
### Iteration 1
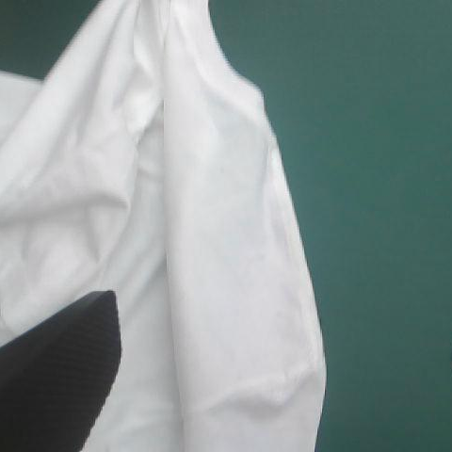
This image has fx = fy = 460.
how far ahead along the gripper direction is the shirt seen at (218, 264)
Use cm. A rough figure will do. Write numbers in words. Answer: nineteen centimetres
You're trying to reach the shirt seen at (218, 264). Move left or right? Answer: left

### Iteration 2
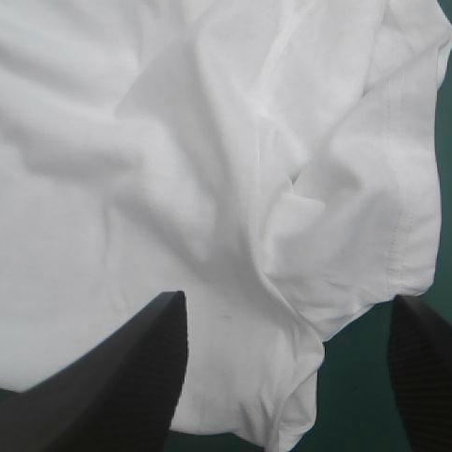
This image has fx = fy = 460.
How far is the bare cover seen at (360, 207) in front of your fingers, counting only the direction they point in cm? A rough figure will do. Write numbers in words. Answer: eleven centimetres
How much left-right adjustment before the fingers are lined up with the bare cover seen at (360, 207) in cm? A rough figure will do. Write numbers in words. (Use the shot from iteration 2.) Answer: four centimetres to the right
